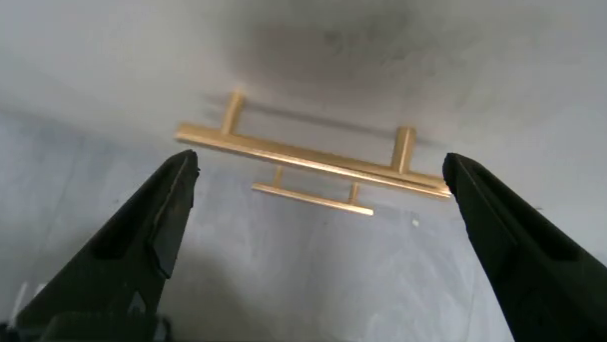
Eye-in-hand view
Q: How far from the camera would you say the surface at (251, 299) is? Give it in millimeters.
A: 537
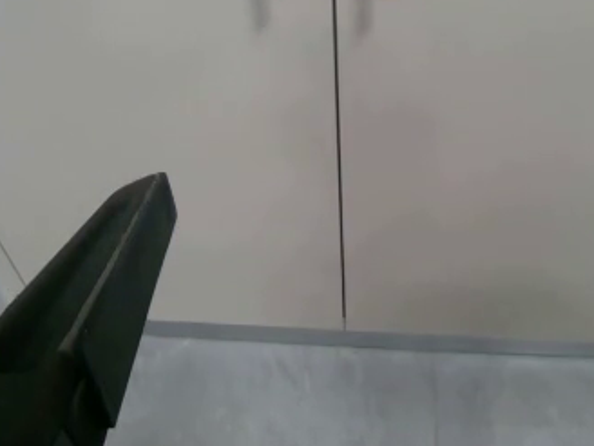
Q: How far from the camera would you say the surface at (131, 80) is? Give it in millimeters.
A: 518
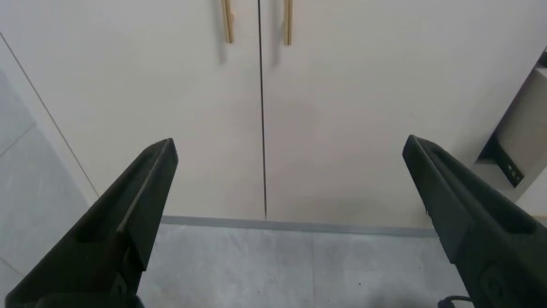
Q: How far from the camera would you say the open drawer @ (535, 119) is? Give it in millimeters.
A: 461
